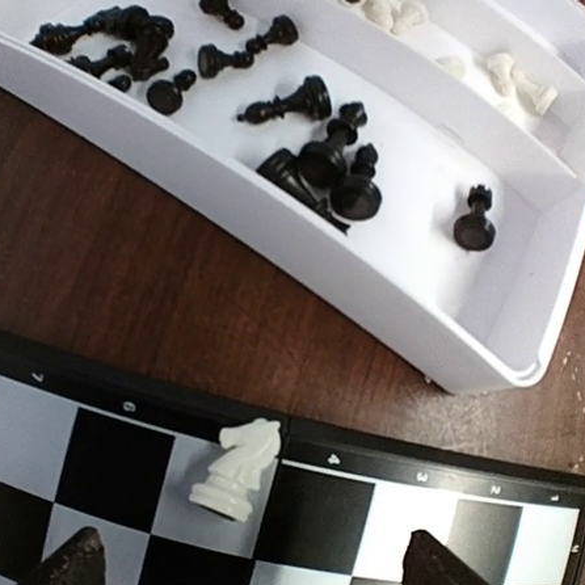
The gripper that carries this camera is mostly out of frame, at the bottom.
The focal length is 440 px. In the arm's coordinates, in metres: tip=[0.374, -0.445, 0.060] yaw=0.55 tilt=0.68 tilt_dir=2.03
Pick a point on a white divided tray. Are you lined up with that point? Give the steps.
White divided tray: pixel (476, 320)
Spot straight below the gripper: (247, 529)
Error right in the image ≈ 0.091 m
Error up in the image ≈ 0.070 m
Image right, in the arm's axes = (cos(yaw), sin(yaw)) = (cos(0.55), sin(0.55)) = (0.853, 0.523)
Image up, in the arm's axes = (-sin(yaw), cos(yaw)) = (-0.523, 0.853)
Move = error right * image right + error up * image up = 0.091 * (0.853, 0.523) + 0.070 * (-0.523, 0.853) = (0.041, 0.107) m
Goal = tip + move = (0.374, -0.445) + (0.041, 0.107) = (0.415, -0.338) m
Length of the move = sqrt(0.041^2 + 0.107^2) = 0.115 m
Lined up (within 0.02 m)? 0.115 >= 0.02, so no
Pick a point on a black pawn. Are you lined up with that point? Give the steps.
Black pawn: pixel (472, 228)
Spot straight below the gripper: (247, 529)
Error right in the image ≈ 0.087 m
Error up in the image ≈ 0.104 m
Image right, in the arm's axes = (cos(yaw), sin(yaw)) = (cos(0.55), sin(0.55)) = (0.853, 0.523)
Image up, in the arm's axes = (-sin(yaw), cos(yaw)) = (-0.523, 0.853)
Move = error right * image right + error up * image up = 0.087 * (0.853, 0.523) + 0.104 * (-0.523, 0.853) = (0.020, 0.134) m
Goal = tip + move = (0.374, -0.445) + (0.020, 0.134) = (0.394, -0.311) m
Length of the move = sqrt(0.020^2 + 0.134^2) = 0.135 m
Lined up (within 0.02 m)? 0.135 >= 0.02, so no
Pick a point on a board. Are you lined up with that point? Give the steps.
Board: pixel (19, 442)
Spot straight below the gripper: (247, 529)
Error right in the image ≈ -0.072 m
Error up in the image ≈ 0.023 m
Image right, in the arm's axes = (cos(yaw), sin(yaw)) = (cos(0.55), sin(0.55)) = (0.853, 0.523)
Image up, in the arm's axes = (-sin(yaw), cos(yaw)) = (-0.523, 0.853)
Move = error right * image right + error up * image up = -0.072 * (0.853, 0.523) + 0.023 * (-0.523, 0.853) = (-0.073, -0.018) m
Goal = tip + move = (0.374, -0.445) + (-0.073, -0.018) = (0.301, -0.463) m
Length of the move = sqrt((-0.073)^2 + (-0.018)^2) = 0.075 m
Lined up (within 0.02 m)? 0.075 >= 0.02, so no
